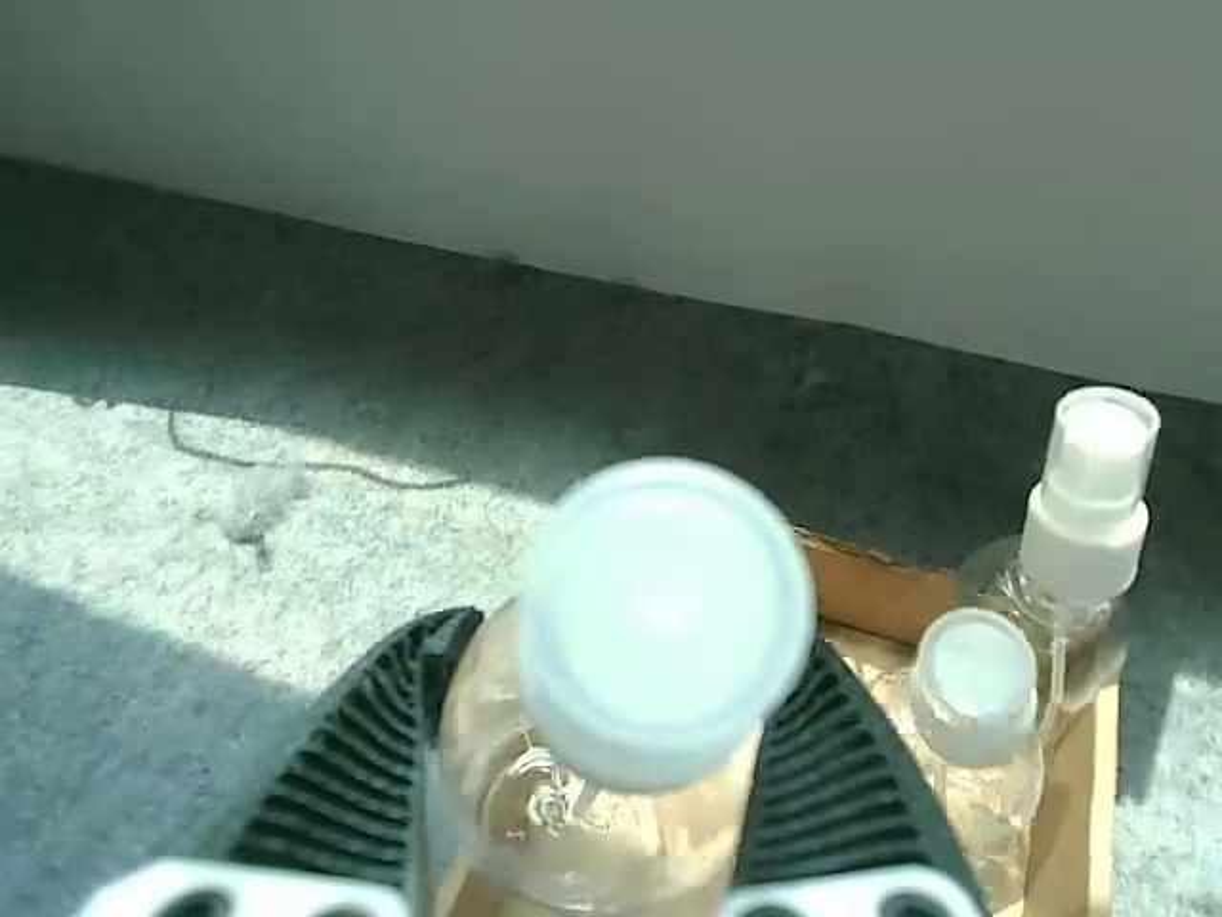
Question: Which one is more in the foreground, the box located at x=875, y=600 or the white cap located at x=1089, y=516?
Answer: The white cap.

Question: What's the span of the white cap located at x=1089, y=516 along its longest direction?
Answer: I'd say 47 mm.

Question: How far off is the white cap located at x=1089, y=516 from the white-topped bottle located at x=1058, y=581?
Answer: It's about 19 mm.

